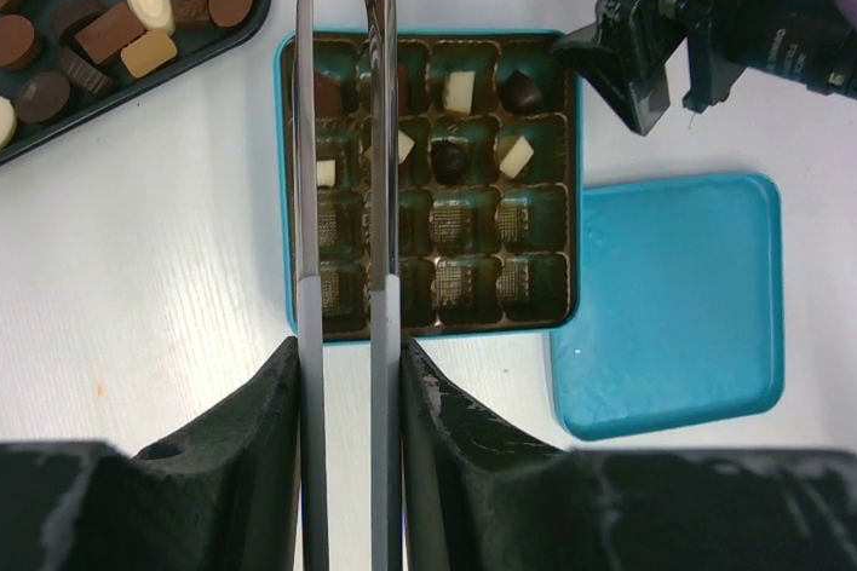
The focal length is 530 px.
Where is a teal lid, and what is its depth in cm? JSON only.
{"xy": [668, 347], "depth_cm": 39.4}
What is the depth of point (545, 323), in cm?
32.3
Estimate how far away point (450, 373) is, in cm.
37.6
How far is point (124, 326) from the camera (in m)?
0.346
